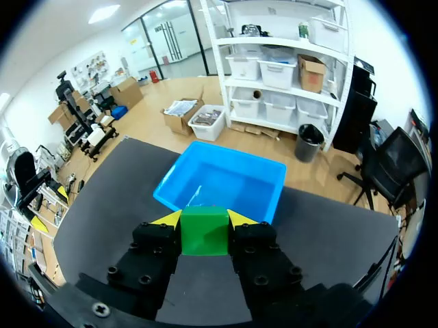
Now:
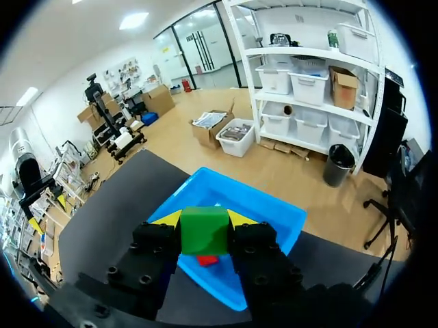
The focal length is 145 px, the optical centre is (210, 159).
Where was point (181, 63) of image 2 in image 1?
[149, 54]
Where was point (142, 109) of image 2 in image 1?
[111, 103]
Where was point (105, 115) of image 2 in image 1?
[77, 112]
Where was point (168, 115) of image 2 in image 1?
[137, 107]
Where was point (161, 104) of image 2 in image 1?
[129, 97]
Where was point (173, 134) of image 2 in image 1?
[144, 126]
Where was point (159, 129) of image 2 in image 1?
[129, 122]
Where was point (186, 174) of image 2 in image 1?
[176, 153]
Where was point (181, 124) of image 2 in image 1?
[151, 115]
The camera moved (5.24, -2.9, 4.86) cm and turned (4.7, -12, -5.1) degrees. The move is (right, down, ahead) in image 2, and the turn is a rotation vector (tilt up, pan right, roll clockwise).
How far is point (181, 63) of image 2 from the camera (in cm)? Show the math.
Same point in image 1: (149, 54)
Lens distortion: too large to triangulate
Estimated depth ≈ 339.3 cm
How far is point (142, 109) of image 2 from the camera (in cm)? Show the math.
Same point in image 1: (111, 103)
Lens distortion: too large to triangulate
Estimated depth ≈ 311.6 cm
